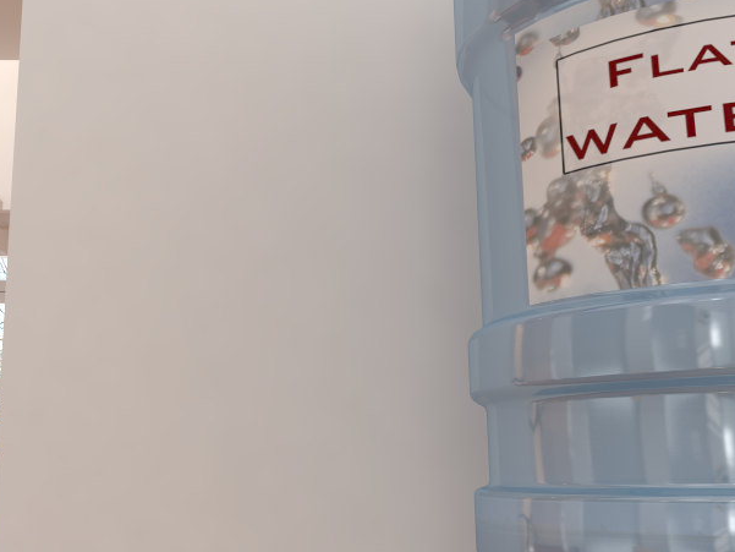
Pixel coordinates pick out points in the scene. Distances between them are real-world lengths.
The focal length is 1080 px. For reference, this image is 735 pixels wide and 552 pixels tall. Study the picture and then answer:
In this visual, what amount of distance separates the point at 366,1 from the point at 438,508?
46 cm

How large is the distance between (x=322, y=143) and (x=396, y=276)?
137mm

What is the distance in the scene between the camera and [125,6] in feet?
3.20

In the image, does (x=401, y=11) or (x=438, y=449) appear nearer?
(x=438, y=449)

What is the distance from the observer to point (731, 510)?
0.52 metres

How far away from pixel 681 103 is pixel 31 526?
621 millimetres

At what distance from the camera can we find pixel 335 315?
0.94 meters

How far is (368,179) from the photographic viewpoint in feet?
3.17

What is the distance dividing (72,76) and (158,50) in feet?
0.26

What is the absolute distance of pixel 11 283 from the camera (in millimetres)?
926

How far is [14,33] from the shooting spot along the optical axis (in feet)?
19.3

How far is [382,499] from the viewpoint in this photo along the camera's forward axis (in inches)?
36.2

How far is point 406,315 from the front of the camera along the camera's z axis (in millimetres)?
948

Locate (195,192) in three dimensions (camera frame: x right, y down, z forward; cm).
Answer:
(-15, -7, 95)

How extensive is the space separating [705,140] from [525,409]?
182 mm

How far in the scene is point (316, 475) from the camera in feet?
3.02

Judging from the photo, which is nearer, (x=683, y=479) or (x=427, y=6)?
(x=683, y=479)

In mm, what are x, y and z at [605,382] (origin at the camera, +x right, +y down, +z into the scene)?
(123, 54, 568)

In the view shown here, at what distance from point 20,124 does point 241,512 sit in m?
0.39

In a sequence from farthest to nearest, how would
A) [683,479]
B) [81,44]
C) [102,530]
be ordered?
[81,44]
[102,530]
[683,479]

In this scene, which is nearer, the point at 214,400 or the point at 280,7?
the point at 214,400

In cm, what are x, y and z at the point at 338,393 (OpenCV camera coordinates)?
(-3, 10, 93)

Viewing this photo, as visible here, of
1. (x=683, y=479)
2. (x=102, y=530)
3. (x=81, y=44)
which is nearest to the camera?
(x=683, y=479)
